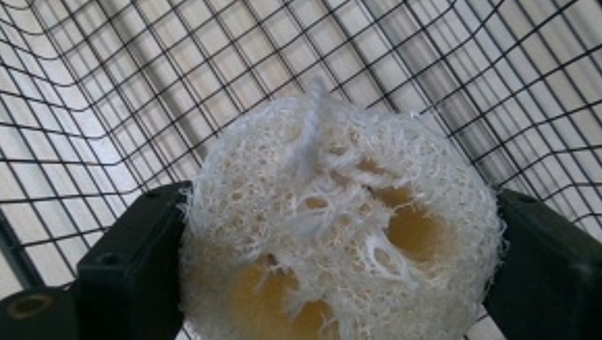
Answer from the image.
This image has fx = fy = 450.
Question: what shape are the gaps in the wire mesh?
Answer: they're mostly four-sided, like little rectangles.

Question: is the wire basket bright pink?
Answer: no, it's black

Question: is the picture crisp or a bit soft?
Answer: a bit soft and grainy

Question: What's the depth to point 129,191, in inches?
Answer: about 7.3 inches

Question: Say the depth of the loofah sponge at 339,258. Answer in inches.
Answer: about 2.8 inches

